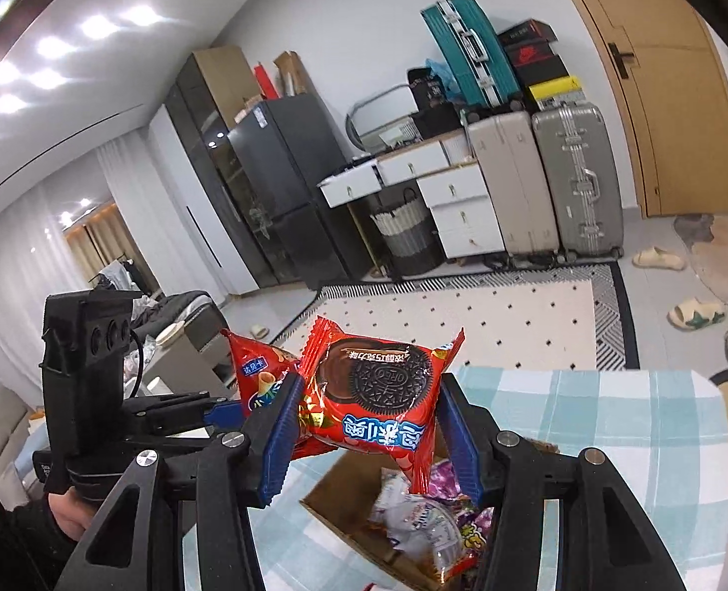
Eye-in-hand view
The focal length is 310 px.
Pixel (261, 162) sits 6.6 feet from the camera.
Pixel (348, 214) sits 7.0 feet from the camera.
Pixel (370, 374) sits 0.4 feet from the camera.
Pixel (359, 327) sits 5.7 feet from the camera.
Pixel (186, 105) sits 7.0 feet from the camera.
